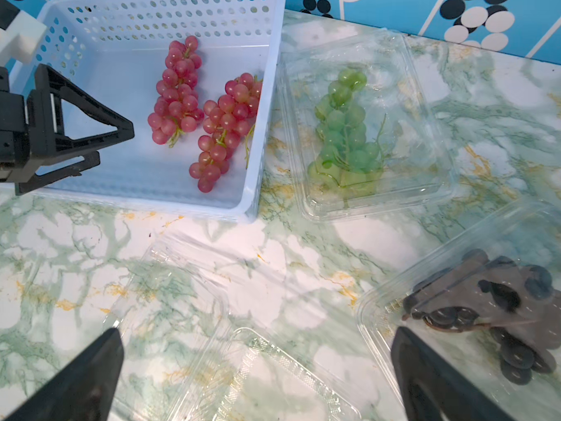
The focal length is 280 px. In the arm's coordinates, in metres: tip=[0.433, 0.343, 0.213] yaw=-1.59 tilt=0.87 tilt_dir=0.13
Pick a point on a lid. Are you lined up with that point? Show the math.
Lid: pixel (515, 300)
Where the gripper would land if lowered straight down: (285, 321)
Gap right in the picture ~ 0.175 m
Gap up in the picture ~ 0.016 m
Picture right, in the arm's axes = (cos(yaw), sin(yaw)) = (cos(-1.59), sin(-1.59)) = (-0.019, -1.000)
Picture up, in the arm's axes = (-sin(yaw), cos(yaw)) = (1.000, -0.019)
Move = gap right * picture right + gap up * picture up = 0.175 * (-0.019, -1.000) + 0.016 * (1.000, -0.019) = (0.013, -0.175) m
Goal = tip + move = (0.433, 0.343) + (0.013, -0.175) = (0.446, 0.168) m
Length of the move = sqrt(0.013**2 + (-0.175)**2) = 0.175 m
Lined up (within 0.02 m)? 0.175 >= 0.02, so no
